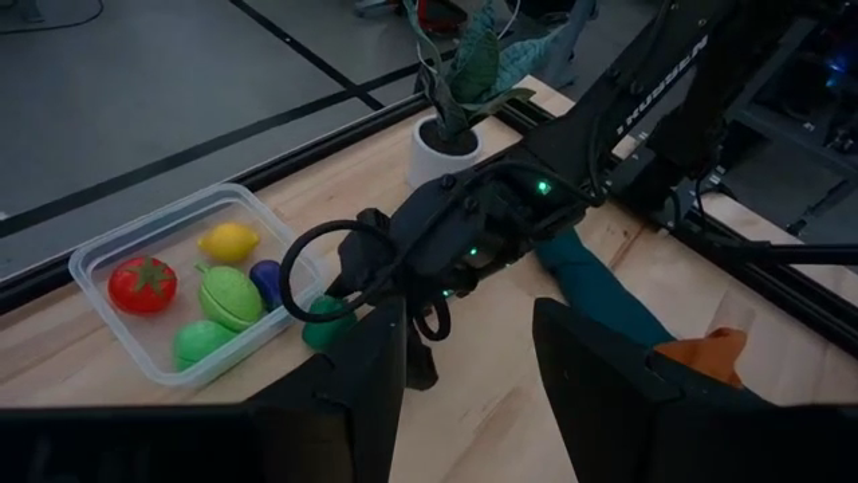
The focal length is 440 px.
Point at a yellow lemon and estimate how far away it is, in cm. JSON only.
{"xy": [228, 243], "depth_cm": 45.4}
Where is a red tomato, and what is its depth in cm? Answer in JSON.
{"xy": [141, 286], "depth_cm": 39.3}
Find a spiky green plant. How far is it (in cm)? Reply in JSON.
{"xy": [469, 86], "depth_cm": 50.1}
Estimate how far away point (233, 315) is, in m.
0.404
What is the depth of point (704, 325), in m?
0.567
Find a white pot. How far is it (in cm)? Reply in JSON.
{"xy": [433, 163], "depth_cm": 56.8}
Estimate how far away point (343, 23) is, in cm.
277.1
